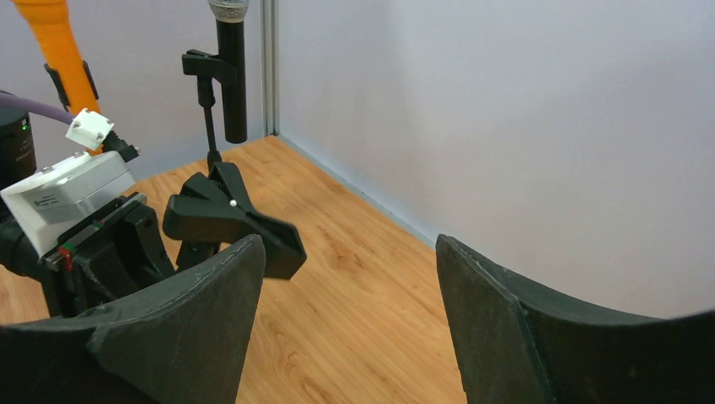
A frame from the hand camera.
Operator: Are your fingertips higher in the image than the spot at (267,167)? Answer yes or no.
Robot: No.
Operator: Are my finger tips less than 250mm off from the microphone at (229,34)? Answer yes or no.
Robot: No.
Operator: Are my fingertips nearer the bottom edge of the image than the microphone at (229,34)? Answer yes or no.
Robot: Yes.
